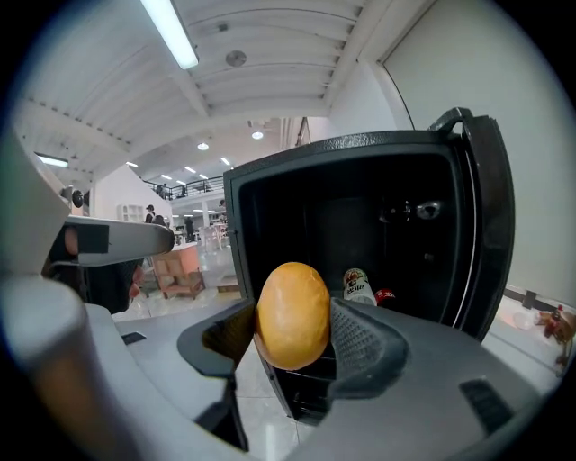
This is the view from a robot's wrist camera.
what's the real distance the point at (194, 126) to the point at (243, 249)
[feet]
around 9.0 ft
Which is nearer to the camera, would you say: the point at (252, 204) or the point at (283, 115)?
the point at (252, 204)
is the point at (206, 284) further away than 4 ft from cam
yes
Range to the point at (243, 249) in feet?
around 0.8 ft
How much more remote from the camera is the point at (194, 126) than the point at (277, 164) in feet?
around 4.9 ft
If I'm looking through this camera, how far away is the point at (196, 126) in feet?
around 5.6 ft
